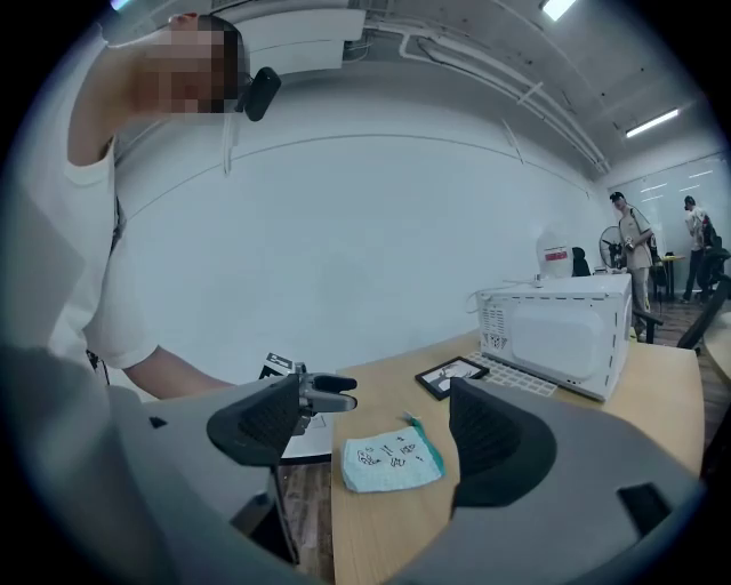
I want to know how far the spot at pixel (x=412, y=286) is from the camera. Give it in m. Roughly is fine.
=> 0.98
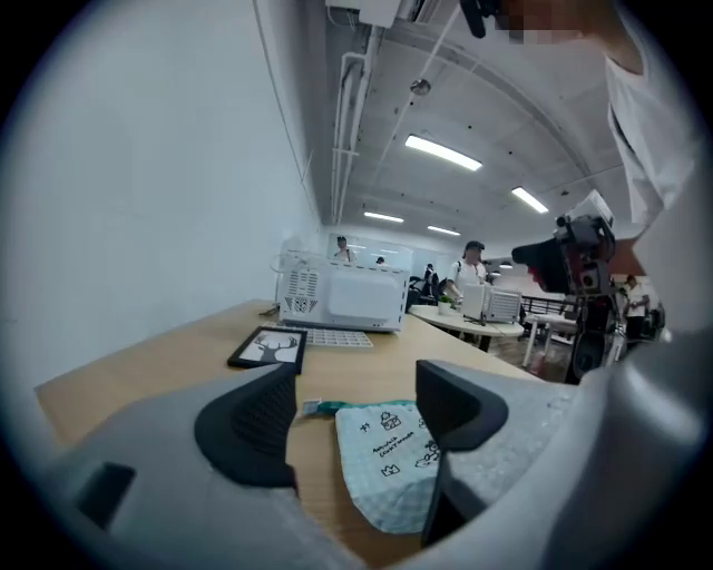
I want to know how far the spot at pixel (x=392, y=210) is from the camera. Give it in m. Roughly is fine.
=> 5.26
